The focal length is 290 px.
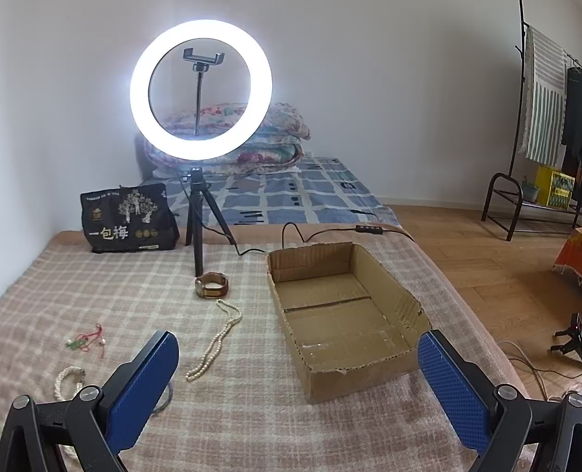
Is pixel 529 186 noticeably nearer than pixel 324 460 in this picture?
No

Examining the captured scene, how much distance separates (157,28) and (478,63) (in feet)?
6.747

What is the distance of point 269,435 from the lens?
0.248m

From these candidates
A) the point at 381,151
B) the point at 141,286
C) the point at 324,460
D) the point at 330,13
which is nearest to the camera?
the point at 324,460

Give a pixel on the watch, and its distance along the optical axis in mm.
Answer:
(211,287), 487 mm

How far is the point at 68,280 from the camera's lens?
1.542 feet

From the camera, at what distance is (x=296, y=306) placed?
43.6 centimetres

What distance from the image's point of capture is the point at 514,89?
1.481 m

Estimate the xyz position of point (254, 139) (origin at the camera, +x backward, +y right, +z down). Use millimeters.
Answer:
(-1199, -161, -426)

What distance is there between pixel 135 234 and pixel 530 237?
223.5 cm

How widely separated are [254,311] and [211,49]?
451 millimetres

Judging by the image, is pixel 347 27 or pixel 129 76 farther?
pixel 347 27

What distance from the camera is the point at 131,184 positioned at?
1128 millimetres

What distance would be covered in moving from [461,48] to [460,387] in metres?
2.190

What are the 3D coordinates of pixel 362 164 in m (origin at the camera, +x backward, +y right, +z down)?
(-1.777, 0.460, -0.470)

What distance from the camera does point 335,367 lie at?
0.324 m

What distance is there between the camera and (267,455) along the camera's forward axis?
0.225 metres

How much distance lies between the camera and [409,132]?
66.21 inches
